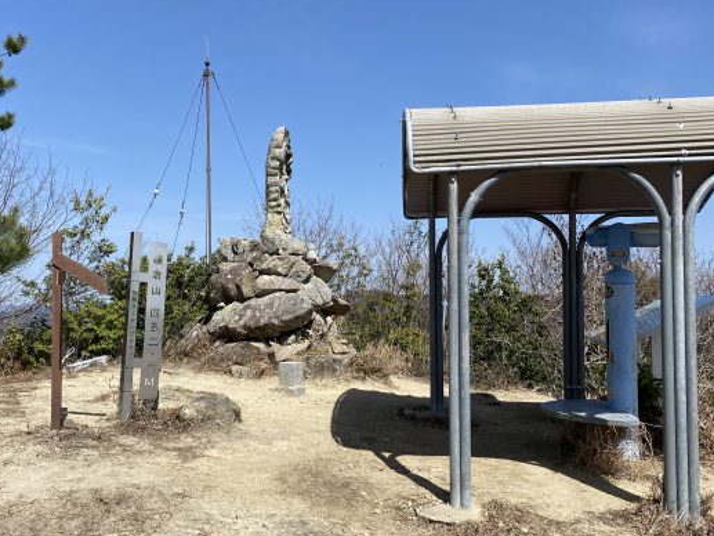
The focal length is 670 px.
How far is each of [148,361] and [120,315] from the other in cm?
528

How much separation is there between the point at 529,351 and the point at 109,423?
286 inches

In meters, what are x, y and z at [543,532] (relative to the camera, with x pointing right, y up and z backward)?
(1.20, -1.71, -4.40)

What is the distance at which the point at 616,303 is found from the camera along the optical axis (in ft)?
19.3

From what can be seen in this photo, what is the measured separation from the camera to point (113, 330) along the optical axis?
11.2 meters

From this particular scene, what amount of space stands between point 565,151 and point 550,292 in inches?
388

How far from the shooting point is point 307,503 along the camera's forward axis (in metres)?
4.59

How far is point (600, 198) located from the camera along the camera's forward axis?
24.4 feet

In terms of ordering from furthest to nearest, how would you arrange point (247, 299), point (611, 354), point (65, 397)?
point (247, 299) → point (65, 397) → point (611, 354)

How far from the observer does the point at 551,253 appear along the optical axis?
14847 millimetres

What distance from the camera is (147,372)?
21.2ft

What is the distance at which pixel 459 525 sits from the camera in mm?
4441

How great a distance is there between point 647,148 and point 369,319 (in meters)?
9.92

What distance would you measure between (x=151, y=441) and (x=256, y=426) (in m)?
1.36

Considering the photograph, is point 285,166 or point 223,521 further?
point 285,166

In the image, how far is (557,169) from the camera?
15.6 feet

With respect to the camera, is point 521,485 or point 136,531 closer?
point 136,531

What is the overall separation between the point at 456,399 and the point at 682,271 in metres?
1.73

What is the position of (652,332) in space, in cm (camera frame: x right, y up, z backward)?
(270, -59, -636)

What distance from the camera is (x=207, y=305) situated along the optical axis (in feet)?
40.0

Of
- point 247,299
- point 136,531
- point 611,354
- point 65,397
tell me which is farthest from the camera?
point 247,299

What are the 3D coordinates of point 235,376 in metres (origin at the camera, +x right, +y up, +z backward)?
(-1.84, -1.64, -10.01)
